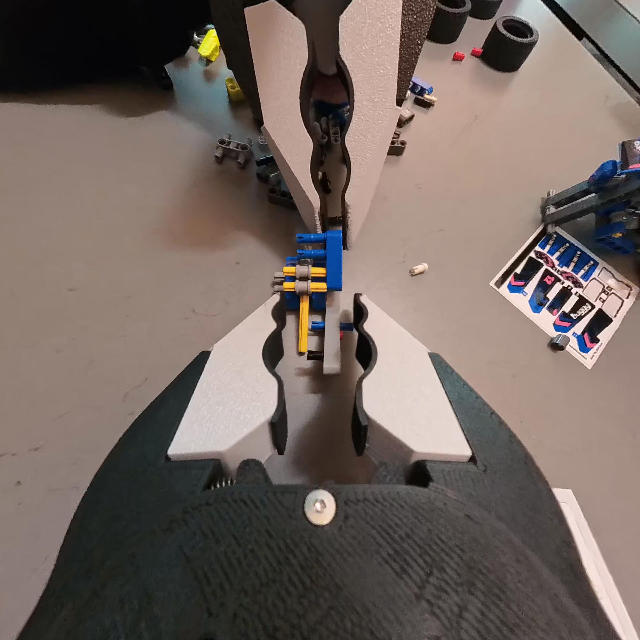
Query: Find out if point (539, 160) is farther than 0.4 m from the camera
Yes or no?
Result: No.
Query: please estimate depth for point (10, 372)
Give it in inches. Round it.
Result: 5 in.
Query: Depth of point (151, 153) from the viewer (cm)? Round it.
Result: 19 cm.
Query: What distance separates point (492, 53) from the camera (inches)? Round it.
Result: 10 in.
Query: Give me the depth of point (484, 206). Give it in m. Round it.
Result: 0.21 m.
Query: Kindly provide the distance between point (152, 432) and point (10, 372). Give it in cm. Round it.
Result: 13 cm.
